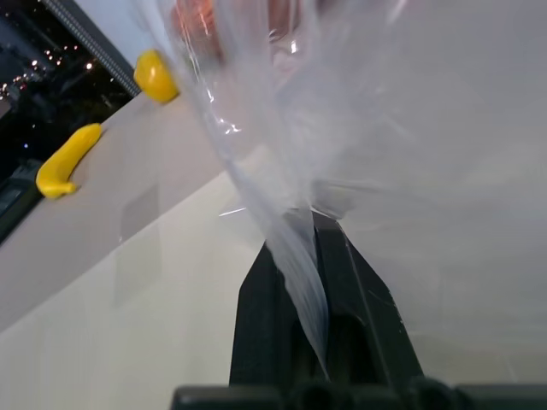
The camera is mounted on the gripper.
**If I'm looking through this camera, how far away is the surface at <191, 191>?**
0.268 meters

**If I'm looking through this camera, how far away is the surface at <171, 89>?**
0.435 meters

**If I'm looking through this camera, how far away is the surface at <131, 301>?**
0.220 meters

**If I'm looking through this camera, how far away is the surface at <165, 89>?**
0.433 meters

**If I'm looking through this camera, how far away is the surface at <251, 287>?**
0.068 meters

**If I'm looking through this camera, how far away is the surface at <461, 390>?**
0.049 meters

